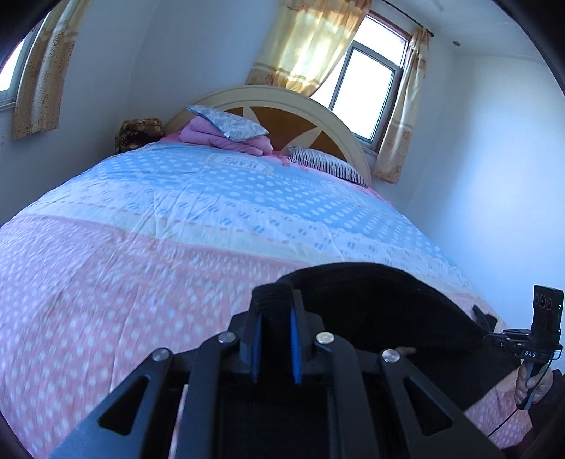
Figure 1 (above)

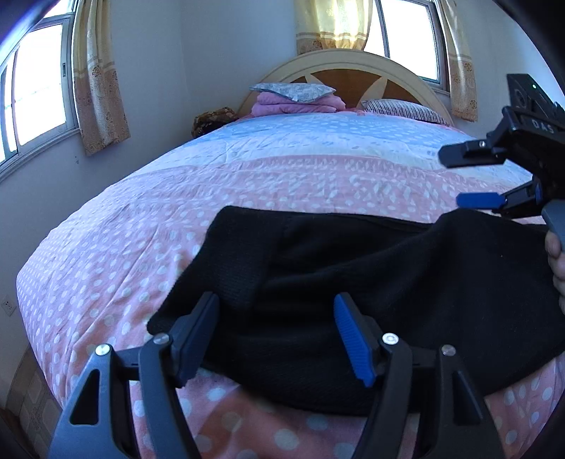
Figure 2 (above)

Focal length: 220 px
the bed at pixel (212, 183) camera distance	29 cm
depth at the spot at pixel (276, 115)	107 cm
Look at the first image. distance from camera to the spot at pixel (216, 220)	44 cm
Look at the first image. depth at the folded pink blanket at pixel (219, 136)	114 cm
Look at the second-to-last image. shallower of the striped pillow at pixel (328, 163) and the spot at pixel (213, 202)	the spot at pixel (213, 202)
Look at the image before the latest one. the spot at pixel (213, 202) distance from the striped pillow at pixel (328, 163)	119 cm
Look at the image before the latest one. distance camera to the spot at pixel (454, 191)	148 cm
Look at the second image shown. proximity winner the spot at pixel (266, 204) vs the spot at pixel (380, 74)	the spot at pixel (266, 204)
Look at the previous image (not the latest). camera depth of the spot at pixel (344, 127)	158 cm
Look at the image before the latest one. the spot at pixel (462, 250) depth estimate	134 cm
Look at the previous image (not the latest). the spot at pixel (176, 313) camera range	23 cm
